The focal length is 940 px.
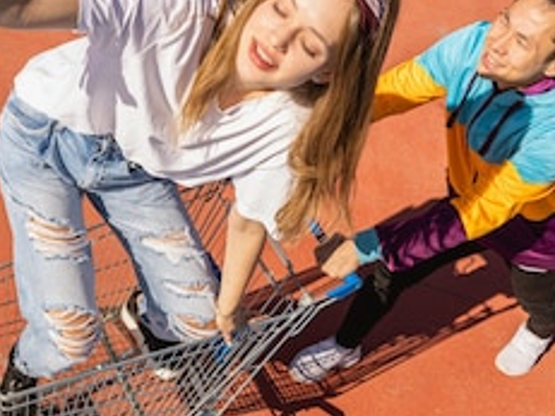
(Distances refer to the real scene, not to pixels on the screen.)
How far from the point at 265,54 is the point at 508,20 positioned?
4.03ft

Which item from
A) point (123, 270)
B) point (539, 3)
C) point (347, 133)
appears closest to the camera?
point (347, 133)

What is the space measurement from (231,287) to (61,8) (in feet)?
3.60

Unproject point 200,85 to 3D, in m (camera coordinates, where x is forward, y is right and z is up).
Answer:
(2.42, -0.20, 0.31)

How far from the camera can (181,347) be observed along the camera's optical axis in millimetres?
2827

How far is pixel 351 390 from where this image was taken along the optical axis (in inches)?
158

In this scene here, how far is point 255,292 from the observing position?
4.19 meters

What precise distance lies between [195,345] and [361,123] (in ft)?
3.17

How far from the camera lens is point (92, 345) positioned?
2.96 meters

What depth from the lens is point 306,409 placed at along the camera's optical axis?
3.89 m

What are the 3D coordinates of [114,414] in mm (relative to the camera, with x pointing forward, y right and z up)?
(3487, -619, -783)

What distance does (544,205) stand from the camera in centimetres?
357

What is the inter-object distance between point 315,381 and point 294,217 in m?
1.51

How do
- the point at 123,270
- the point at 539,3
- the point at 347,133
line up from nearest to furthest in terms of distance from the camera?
the point at 347,133, the point at 539,3, the point at 123,270

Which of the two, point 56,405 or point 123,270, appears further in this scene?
point 123,270

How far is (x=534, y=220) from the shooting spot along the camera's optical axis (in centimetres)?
363

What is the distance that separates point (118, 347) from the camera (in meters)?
3.72

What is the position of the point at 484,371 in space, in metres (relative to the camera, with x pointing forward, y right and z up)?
(4.23, 0.90, -0.72)

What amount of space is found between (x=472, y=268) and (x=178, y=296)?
6.93 feet

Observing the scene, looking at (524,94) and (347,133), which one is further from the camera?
(524,94)

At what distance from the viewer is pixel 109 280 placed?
3951 mm

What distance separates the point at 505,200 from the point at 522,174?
0.34ft

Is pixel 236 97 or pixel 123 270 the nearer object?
pixel 236 97
